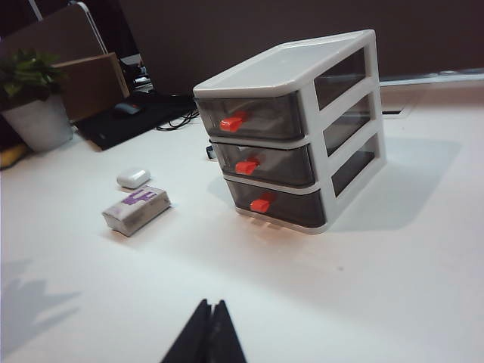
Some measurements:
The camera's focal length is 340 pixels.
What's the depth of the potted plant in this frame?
87.3 centimeters.

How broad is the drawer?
3.9 centimeters.

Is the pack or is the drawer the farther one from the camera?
The pack.

